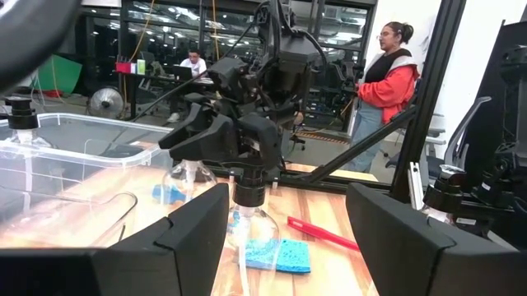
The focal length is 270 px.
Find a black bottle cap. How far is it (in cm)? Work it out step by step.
Location: (22, 119)
Endpoints: (23, 98), (23, 129)
Size in the image = 129 - 98 = 31 px
Physical size ≈ 4.0 cm
Depth = focal length × physical size / size in the image = 270 × 4.0 / 31 = 34.8 cm
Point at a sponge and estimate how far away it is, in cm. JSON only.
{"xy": [293, 263], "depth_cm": 37.4}
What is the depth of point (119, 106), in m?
3.505
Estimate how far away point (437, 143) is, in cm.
256.6
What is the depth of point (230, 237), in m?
0.246
